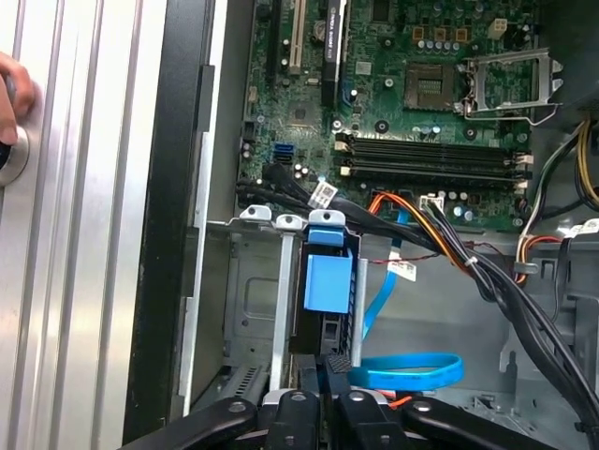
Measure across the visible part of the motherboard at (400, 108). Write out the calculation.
Physical size ≈ 23.0 cm
Edge pixels: (246, 99), (520, 116)
Size in the image = √((520 - 246)² + (116 - 99)²) = 275 px
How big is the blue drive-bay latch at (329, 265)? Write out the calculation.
Physical size ≈ 4.7 cm
Edge pixels: (327, 311), (332, 212)
Size in the image = √((332 - 327)² + (311 - 212)²) = 99 px
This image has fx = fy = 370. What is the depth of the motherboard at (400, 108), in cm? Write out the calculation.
Distance = focal length · physical size / size in the image = 370 · 23.0 / 275 = 30.9 cm
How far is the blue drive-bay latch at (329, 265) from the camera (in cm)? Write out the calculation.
Distance = focal length · physical size / size in the image = 370 · 4.7 / 99 = 17.6 cm
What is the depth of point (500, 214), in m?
0.310
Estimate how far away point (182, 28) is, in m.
0.168
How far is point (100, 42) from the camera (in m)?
0.360
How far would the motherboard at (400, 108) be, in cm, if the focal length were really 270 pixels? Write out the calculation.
Distance = focal length · physical size / size in the image = 270 · 23.0 / 275 = 22.6 cm
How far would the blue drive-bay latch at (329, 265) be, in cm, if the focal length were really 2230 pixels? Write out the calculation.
Distance = focal length · physical size / size in the image = 2230 · 4.7 / 99 = 105.9 cm
